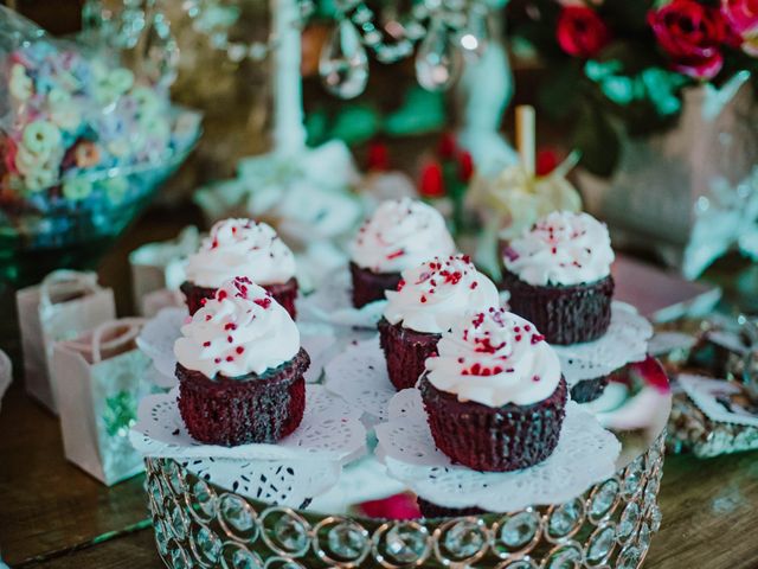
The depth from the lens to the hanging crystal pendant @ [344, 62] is 95 cm.
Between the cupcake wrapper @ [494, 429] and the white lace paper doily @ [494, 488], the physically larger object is the white lace paper doily.
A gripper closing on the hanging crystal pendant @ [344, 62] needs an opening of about 3 cm.
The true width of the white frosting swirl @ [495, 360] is 6 cm.
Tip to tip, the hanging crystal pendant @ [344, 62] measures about 5 cm.
